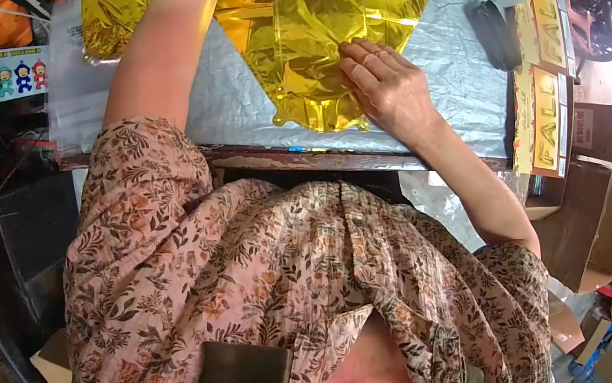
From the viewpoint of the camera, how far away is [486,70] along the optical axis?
349 mm

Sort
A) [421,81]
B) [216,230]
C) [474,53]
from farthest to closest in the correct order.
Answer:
[474,53] > [421,81] > [216,230]

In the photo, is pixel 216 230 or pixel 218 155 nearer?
pixel 216 230

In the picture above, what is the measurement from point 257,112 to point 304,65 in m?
0.086

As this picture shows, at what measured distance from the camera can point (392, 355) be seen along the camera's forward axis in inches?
7.40

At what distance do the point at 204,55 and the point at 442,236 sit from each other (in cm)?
40.3

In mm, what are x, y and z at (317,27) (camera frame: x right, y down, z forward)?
(19, -211, 329)

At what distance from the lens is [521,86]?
34.3 cm

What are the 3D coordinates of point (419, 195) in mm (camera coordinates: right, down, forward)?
(465, 20, 1113)

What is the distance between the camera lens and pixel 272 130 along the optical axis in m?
0.354

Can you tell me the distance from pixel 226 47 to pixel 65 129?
0.945 ft

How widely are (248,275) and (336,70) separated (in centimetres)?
27.1

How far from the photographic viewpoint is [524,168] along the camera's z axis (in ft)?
1.190

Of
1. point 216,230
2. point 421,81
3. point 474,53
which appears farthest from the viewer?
point 474,53

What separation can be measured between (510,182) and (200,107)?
1064 mm

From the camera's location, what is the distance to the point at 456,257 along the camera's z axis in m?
0.322

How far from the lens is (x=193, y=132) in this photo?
35.4cm

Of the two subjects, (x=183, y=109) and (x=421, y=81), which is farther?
(x=421, y=81)

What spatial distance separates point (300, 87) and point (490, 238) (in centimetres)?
33.4

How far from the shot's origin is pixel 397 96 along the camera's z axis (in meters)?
0.283

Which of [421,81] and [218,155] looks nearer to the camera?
[421,81]

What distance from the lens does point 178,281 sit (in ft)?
0.531

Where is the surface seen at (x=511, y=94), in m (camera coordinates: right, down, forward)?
(0.331, -0.143, 0.350)
